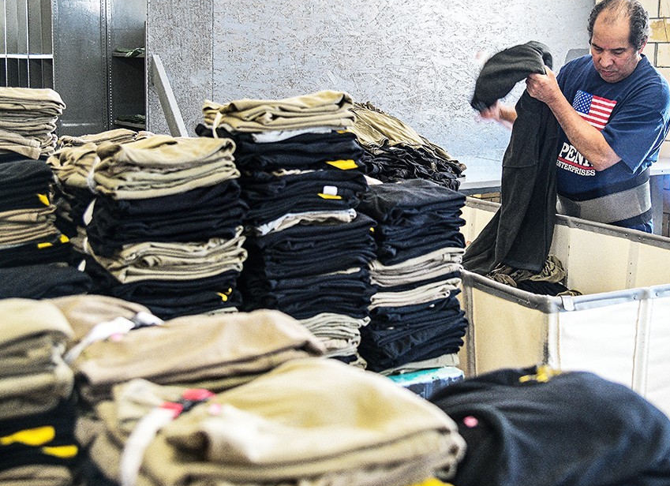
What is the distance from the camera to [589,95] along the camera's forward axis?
150 inches

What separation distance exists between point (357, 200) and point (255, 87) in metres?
2.72

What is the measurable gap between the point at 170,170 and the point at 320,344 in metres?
1.02

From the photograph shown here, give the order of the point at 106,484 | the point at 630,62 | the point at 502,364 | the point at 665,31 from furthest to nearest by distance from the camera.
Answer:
the point at 665,31 → the point at 630,62 → the point at 502,364 → the point at 106,484

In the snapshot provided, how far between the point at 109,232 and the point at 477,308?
4.88 feet

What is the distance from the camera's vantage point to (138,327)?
140 cm

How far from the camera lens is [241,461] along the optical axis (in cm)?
88

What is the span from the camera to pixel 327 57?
17.3 ft

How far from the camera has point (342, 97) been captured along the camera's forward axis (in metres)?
2.38

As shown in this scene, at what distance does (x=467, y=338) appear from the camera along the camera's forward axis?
3.21m

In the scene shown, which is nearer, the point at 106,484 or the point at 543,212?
the point at 106,484

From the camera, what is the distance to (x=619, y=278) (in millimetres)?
3571

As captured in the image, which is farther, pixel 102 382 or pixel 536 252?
pixel 536 252

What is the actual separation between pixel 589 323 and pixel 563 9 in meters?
4.12

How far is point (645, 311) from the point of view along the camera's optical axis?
2.88 metres

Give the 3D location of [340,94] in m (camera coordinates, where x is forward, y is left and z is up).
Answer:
(2.37, -0.02, 0.42)

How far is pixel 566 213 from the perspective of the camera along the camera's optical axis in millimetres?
3923

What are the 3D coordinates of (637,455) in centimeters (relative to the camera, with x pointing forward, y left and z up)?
(109, -39, -28)

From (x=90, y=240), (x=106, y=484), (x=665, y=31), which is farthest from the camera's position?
(x=665, y=31)

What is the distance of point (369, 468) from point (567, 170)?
306 centimetres

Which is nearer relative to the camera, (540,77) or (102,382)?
(102,382)

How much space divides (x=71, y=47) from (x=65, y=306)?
485cm

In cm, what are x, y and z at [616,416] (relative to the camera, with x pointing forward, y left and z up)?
(111, -37, -23)
